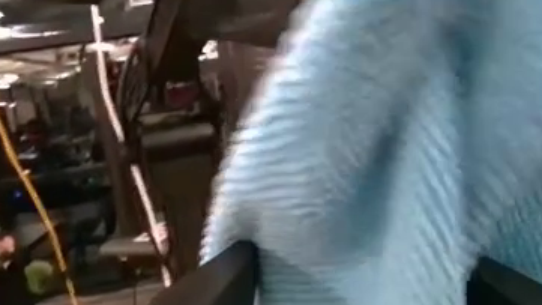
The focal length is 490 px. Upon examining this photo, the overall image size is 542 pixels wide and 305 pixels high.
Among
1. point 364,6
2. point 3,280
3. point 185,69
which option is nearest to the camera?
point 364,6

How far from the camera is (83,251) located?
3096 millimetres

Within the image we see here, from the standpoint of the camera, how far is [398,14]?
0.077 metres

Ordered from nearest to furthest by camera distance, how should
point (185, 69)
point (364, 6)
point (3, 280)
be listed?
point (364, 6) → point (185, 69) → point (3, 280)

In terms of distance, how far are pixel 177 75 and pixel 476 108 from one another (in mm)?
381

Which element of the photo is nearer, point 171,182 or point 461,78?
point 461,78

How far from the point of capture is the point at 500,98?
8.1 centimetres

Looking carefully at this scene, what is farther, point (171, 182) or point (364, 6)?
point (171, 182)

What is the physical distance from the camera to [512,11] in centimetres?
7.8

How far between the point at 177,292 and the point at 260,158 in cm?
2.8

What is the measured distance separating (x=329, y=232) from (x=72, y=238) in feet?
10.680

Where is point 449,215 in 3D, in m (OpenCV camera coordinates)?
(0.031, 0.011, 0.082)

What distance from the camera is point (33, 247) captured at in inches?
80.56

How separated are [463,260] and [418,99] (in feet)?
0.096

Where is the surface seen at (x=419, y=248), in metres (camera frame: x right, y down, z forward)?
(0.026, 0.017, 0.084)

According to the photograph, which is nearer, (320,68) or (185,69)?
(320,68)

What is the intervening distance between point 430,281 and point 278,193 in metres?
0.032

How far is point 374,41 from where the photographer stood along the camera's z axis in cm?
8.0

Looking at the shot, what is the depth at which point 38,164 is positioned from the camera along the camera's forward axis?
3226 millimetres

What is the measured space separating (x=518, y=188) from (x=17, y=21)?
358.7 cm

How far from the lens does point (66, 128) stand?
3.286 m

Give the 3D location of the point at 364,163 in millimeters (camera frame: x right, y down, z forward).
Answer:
(17, 2, 88)

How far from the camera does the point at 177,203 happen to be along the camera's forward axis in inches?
18.78
